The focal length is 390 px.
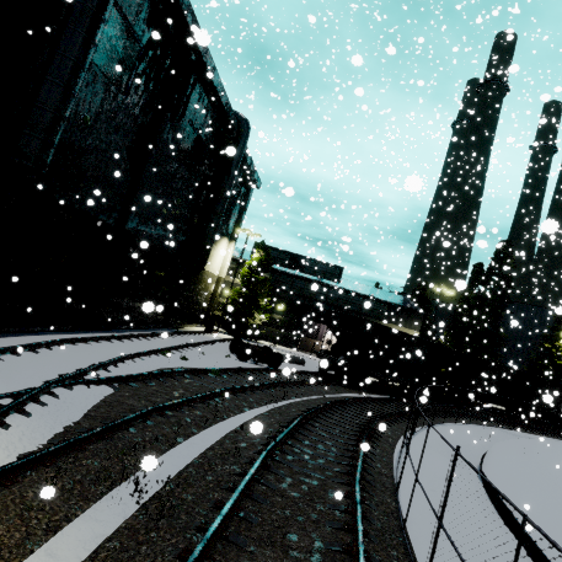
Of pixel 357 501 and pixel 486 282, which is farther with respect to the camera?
pixel 486 282

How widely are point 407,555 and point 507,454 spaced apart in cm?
1328

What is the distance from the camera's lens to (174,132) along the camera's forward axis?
22.9m

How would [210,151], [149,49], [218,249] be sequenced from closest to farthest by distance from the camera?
1. [149,49]
2. [210,151]
3. [218,249]

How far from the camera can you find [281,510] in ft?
22.4

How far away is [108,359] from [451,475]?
11821 millimetres

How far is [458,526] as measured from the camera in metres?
8.26

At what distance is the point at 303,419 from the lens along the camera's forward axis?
42.2 feet

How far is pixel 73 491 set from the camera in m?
6.06

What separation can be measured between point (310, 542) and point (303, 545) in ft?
0.56

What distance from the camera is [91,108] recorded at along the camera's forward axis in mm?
16155

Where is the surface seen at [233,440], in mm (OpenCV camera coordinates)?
(-1091, 3895, 9826)

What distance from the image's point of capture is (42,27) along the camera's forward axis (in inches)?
513

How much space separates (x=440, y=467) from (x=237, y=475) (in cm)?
804

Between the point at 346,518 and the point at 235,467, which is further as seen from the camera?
the point at 235,467

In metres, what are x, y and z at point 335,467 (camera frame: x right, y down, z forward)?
(1.38, 4.56, 9.55)

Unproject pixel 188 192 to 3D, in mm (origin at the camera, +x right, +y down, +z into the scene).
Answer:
(-5982, -5941, 27263)

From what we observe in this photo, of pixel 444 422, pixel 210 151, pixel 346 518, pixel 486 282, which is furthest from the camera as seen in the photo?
pixel 486 282

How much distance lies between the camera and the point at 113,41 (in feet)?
53.6

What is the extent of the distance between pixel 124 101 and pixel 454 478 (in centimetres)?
1943

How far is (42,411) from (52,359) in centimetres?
438

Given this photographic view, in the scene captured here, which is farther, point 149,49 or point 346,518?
point 149,49

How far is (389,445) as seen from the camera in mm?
13340
